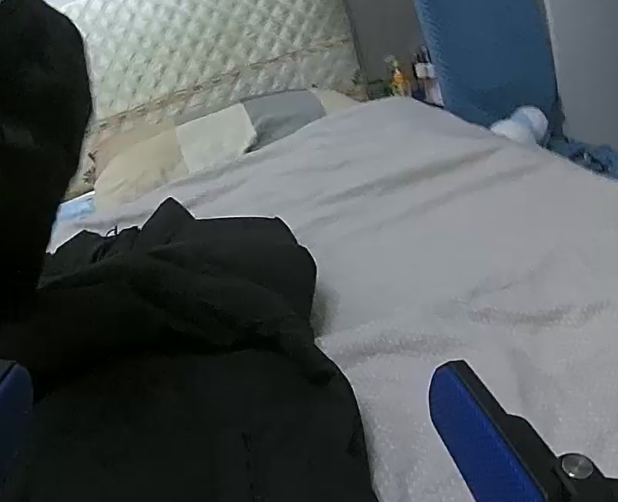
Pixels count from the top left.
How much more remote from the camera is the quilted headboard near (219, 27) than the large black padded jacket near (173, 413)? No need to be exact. 32 in.
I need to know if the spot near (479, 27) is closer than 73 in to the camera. Yes.
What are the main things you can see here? A bed, a pillow, a padded headboard, dark clothing, small bottles, something blue and a round white object
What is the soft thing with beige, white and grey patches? It looks like a pillow.
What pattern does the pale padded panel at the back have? A quilted diamond pattern
